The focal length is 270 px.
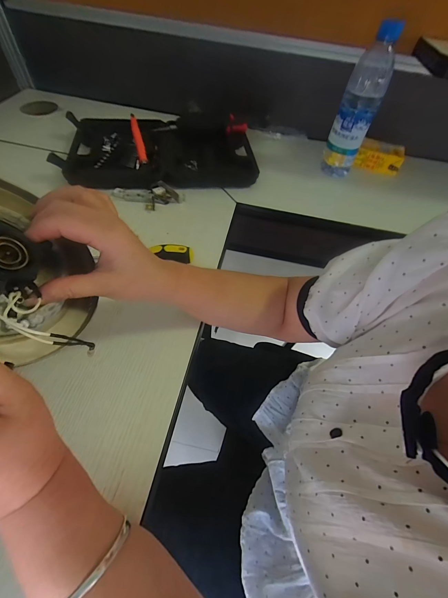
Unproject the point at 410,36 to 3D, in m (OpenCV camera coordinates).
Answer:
(0.329, -0.463, 0.482)

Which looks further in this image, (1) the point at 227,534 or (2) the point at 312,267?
(2) the point at 312,267

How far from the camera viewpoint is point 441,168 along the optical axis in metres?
0.62

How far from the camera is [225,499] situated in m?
0.46

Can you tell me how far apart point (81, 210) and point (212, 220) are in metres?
0.27

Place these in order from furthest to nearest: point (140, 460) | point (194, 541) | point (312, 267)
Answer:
point (312, 267)
point (194, 541)
point (140, 460)

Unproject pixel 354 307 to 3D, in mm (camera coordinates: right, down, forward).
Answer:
(139, 9, 290)

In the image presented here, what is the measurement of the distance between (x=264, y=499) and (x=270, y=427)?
10.6 cm

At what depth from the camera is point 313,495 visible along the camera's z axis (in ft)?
0.73

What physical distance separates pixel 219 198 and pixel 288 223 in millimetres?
136

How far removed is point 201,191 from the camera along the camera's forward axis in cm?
50.2

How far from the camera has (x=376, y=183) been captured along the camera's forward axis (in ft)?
1.86

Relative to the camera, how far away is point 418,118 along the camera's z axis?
1.944 ft

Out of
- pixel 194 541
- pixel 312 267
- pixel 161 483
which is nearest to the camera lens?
pixel 194 541

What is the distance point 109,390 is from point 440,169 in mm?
795

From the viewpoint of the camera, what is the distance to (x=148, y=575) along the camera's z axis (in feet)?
0.59

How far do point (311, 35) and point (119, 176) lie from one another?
1.412ft

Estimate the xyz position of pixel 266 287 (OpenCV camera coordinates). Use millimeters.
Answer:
(56, -15, 359)

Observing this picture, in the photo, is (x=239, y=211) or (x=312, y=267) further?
(x=312, y=267)

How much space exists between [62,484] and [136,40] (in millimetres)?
757

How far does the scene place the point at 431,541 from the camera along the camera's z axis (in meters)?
0.15

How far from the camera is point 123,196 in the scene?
46.2cm

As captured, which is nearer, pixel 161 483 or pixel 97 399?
pixel 97 399
